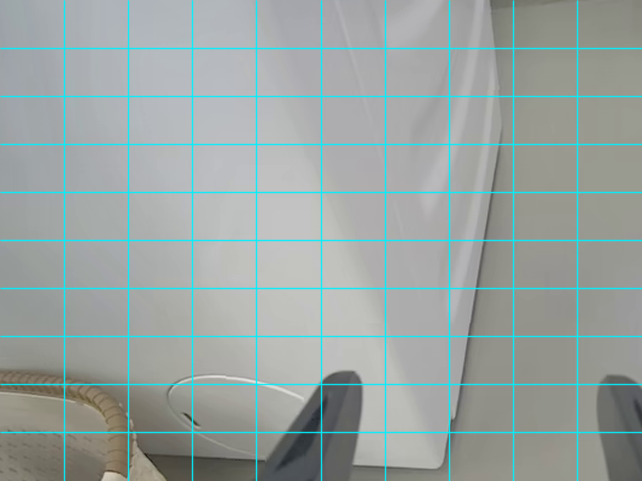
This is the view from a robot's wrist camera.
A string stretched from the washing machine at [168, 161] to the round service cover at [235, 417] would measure 192 mm.
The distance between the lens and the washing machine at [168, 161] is 232 mm.
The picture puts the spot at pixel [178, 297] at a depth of 293 mm.
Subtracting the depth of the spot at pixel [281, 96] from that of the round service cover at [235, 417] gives 173 mm.
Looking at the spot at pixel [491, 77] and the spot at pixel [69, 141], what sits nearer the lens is the spot at pixel [69, 141].
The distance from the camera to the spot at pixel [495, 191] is 578 mm.
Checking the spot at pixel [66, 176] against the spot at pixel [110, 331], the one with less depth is the spot at pixel [66, 176].
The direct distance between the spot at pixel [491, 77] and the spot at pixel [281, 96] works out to 420 mm.
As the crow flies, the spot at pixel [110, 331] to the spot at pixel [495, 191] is 380 mm.
